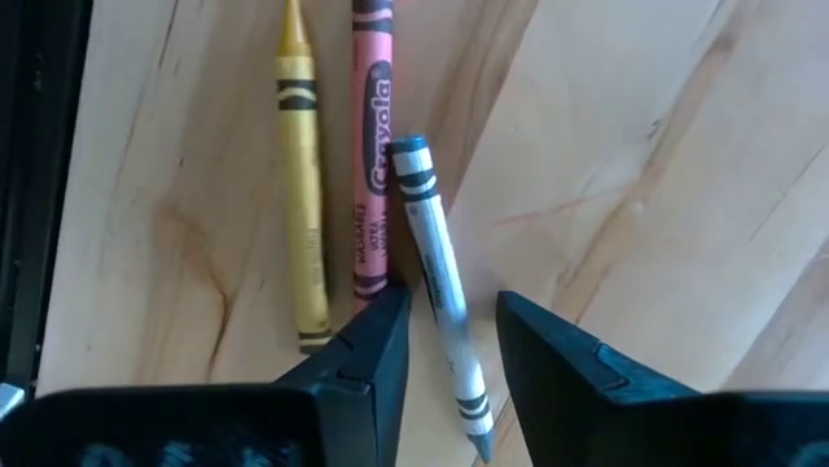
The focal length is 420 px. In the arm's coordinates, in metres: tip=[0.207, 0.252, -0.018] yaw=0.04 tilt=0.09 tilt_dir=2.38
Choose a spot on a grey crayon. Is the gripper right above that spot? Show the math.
Grey crayon: pixel (438, 278)
Spot straight below the gripper: (463, 305)
Error right in the picture ≈ -0.005 m
Error up in the picture ≈ 0.013 m
Picture right, in the arm's axes = (cos(yaw), sin(yaw)) = (cos(0.04), sin(0.04)) = (0.999, 0.040)
Picture up, in the arm's axes = (-sin(yaw), cos(yaw)) = (-0.040, 0.999)
Move = error right × picture right + error up × picture up = -0.005 × (0.999, 0.040) + 0.013 × (-0.040, 0.999) = (-0.006, 0.013) m
Goal = tip + move = (0.207, 0.252) + (-0.006, 0.013) = (0.201, 0.265) m
Distance to move = √((-0.006)² + 0.013²) = 0.014 m
Lined up (within 0.02 m)? 0.014 < 0.02, so yes
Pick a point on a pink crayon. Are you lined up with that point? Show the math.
Pink crayon: pixel (372, 155)
Spot straight below the gripper: (463, 305)
Error right in the picture ≈ -0.019 m
Error up in the picture ≈ 0.040 m
Picture right, in the arm's axes = (cos(yaw), sin(yaw)) = (cos(0.04), sin(0.04)) = (0.999, 0.040)
Picture up, in the arm's axes = (-sin(yaw), cos(yaw)) = (-0.040, 0.999)
Move = error right × picture right + error up × picture up = -0.019 × (0.999, 0.040) + 0.040 × (-0.040, 0.999) = (-0.021, 0.039) m
Goal = tip + move = (0.207, 0.252) + (-0.021, 0.039) = (0.186, 0.291) m
Distance to move = √((-0.021)² + 0.039²) = 0.044 m
Lined up (within 0.02 m)? 0.044 ≥ 0.02, so no
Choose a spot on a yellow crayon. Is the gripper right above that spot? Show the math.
Yellow crayon: pixel (301, 182)
Spot straight below the gripper: (463, 305)
Error right in the picture ≈ -0.035 m
Error up in the picture ≈ 0.034 m
Picture right, in the arm's axes = (cos(yaw), sin(yaw)) = (cos(0.04), sin(0.04)) = (0.999, 0.040)
Picture up, in the arm's axes = (-sin(yaw), cos(yaw)) = (-0.040, 0.999)
Move = error right × picture right + error up × picture up = -0.035 × (0.999, 0.040) + 0.034 × (-0.040, 0.999) = (-0.036, 0.033) m
Goal = tip + move = (0.207, 0.252) + (-0.036, 0.033) = (0.171, 0.285) m
Distance to move = √((-0.036)² + 0.033²) = 0.049 m
Lined up (within 0.02 m)? 0.049 ≥ 0.02, so no
